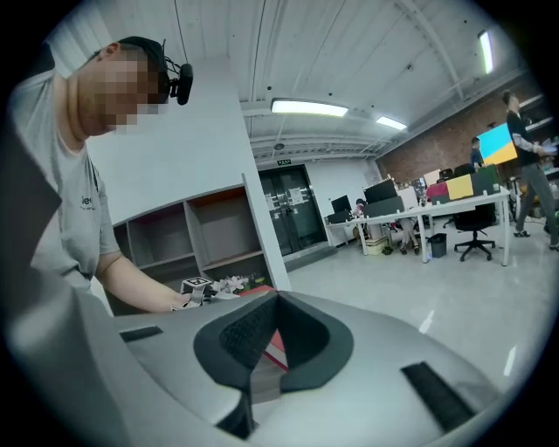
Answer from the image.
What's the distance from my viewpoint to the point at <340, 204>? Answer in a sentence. The point at <340, 204> appears at a camera distance of 3.01m.
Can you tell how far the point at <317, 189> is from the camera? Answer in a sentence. By my estimate, the point at <317, 189> is 3.66m from the camera.
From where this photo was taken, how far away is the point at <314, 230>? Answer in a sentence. The camera depth at the point at <314, 230> is 3.64m.
